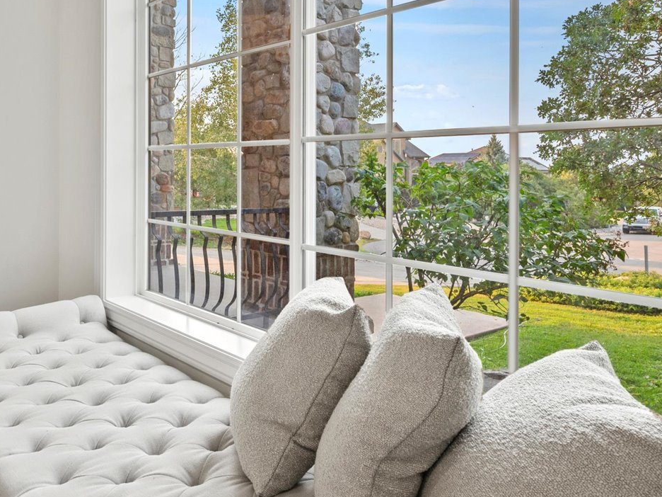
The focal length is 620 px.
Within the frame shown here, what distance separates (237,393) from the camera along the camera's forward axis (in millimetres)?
1292

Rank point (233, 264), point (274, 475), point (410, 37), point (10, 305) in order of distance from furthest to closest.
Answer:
point (10, 305), point (233, 264), point (410, 37), point (274, 475)

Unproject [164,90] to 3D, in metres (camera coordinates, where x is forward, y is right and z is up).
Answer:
(2.36, -0.67, 0.63)

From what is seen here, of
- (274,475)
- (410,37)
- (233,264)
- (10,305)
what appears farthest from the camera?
(10,305)

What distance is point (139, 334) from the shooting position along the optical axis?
215 cm

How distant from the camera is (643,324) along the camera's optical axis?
138 centimetres

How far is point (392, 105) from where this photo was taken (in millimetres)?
1595

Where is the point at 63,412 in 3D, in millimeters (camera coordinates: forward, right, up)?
(1450, -659, -407)

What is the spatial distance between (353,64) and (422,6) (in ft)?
0.81

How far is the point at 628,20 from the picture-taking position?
126cm

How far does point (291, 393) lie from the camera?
1194 mm

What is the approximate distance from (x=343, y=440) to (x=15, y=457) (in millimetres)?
716

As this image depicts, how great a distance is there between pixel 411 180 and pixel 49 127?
68.8 inches

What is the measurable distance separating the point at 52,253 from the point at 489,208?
196cm

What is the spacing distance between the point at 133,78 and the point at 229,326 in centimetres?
111

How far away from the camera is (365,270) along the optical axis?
170 cm

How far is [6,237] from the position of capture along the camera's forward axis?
7.98 feet

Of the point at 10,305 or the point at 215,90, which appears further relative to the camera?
the point at 10,305

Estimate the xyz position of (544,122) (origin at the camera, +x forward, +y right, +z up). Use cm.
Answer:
(134, 40, 25)

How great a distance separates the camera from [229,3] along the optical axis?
2.01 m

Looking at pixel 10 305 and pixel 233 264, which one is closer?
pixel 233 264

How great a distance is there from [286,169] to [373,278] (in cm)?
44

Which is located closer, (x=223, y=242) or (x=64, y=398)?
(x=64, y=398)
